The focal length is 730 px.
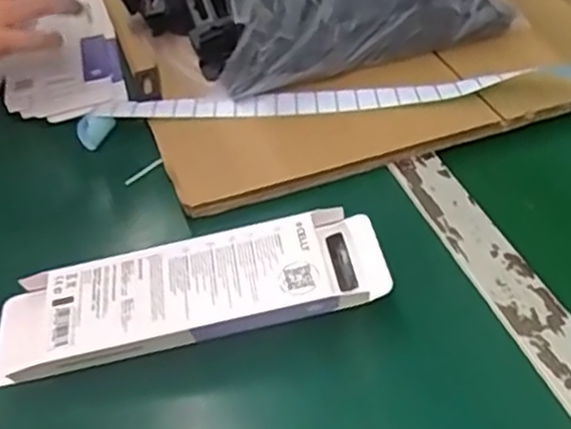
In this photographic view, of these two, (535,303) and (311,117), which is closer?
(535,303)

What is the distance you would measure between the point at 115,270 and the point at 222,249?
68 millimetres

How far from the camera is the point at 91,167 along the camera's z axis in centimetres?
59.6

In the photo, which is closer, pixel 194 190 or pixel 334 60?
pixel 194 190

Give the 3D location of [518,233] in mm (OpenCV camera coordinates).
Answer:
(176, 14, 549)

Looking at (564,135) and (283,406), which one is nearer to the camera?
(283,406)

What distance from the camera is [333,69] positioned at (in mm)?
615

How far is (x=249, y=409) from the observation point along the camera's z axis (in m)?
0.419

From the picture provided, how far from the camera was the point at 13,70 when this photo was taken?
2.095 ft

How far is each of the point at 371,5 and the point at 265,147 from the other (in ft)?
0.518

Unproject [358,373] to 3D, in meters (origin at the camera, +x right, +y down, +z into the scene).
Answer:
(0.042, 0.090, 0.421)

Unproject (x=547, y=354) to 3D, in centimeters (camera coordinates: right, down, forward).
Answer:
(15.4, 8.2, 43.2)

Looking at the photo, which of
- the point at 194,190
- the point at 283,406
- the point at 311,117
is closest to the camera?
the point at 283,406

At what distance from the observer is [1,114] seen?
2.081 feet

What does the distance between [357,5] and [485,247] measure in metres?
0.236

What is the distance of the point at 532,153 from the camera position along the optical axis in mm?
586

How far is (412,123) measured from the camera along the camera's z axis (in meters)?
0.573

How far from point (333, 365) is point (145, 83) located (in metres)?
0.327

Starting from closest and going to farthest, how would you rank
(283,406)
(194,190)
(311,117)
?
(283,406) < (194,190) < (311,117)

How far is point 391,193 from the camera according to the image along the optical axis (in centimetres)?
54.7

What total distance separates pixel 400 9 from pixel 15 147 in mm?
348

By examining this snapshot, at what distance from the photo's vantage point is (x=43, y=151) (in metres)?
0.618
